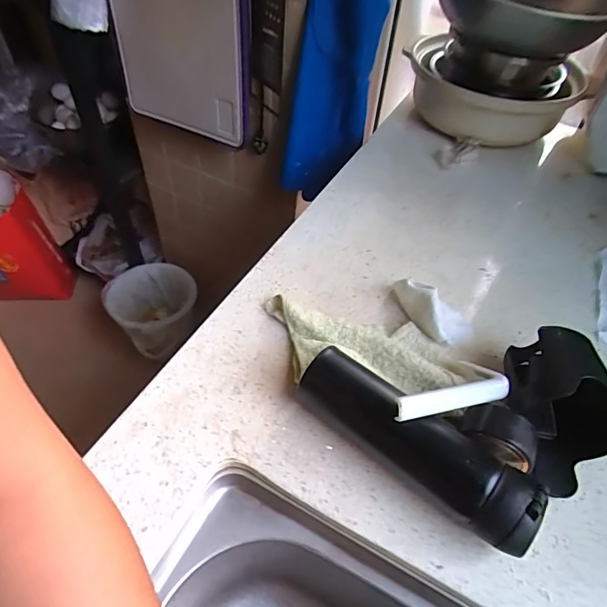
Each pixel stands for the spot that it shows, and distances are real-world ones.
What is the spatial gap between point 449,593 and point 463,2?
2.413ft

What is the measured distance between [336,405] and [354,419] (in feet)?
0.068

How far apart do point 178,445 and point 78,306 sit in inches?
52.84

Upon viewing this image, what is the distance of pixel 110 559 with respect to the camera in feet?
0.786

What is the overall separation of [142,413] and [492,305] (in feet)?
1.382

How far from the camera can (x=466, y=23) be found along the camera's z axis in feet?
2.291

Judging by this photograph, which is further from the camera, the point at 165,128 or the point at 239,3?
the point at 165,128

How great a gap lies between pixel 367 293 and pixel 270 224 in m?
0.630

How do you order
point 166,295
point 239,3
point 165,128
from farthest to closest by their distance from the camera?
point 166,295 → point 165,128 → point 239,3

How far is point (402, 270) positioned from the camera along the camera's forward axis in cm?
58.9

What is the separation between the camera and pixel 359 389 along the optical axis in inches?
15.50

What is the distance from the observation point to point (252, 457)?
0.410 meters

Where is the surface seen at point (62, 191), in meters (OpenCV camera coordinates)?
(-0.849, -0.396, 1.575)

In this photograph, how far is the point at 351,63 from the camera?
0.799 m

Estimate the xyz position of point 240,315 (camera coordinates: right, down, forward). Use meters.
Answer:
(-0.073, 0.014, 0.519)

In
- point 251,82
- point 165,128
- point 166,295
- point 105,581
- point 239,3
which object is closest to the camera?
point 105,581

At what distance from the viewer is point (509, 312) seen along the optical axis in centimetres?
54.3

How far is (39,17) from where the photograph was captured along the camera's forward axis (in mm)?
1061

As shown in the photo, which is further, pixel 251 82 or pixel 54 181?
pixel 54 181

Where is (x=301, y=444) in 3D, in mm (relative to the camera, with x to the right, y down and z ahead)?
(-2, 134, 423)

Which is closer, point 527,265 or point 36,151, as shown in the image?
point 527,265

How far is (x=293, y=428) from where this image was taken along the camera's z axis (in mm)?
433
